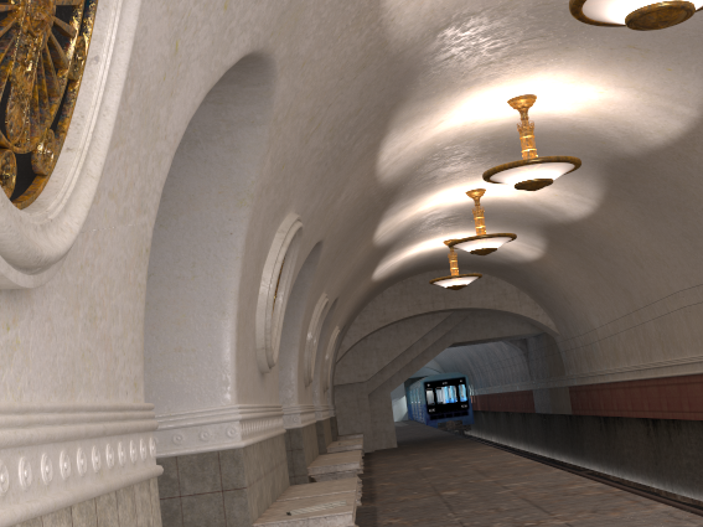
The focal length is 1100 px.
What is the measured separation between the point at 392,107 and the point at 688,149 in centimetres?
403

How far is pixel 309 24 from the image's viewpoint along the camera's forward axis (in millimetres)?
5678

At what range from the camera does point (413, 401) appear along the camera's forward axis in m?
59.1

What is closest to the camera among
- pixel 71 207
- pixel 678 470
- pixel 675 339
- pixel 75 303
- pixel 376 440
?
pixel 71 207

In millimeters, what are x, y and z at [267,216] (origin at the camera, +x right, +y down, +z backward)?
(-549, -307, -7262)

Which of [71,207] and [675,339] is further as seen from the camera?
[675,339]

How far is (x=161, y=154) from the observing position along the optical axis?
4.04 meters

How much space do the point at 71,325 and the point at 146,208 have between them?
1000mm

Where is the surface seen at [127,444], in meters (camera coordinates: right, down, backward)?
(-0.71, 0.58, -3.54)

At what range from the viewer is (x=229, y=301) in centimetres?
669

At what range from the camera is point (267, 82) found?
5.72m

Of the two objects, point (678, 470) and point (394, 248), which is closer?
point (678, 470)

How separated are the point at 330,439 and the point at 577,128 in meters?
10.3

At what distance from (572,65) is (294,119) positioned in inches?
169

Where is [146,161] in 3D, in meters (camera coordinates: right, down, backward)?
(-0.70, -0.35, -3.83)

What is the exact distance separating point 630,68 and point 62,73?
8.16 meters

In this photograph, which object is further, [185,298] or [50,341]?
[185,298]

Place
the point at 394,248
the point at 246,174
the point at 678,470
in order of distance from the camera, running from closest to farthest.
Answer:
the point at 246,174 < the point at 678,470 < the point at 394,248

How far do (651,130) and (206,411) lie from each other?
6873 millimetres

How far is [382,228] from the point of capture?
15.7m

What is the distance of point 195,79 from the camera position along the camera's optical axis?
425 cm

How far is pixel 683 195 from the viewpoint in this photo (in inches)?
509

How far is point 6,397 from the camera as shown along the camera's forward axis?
8.06 feet
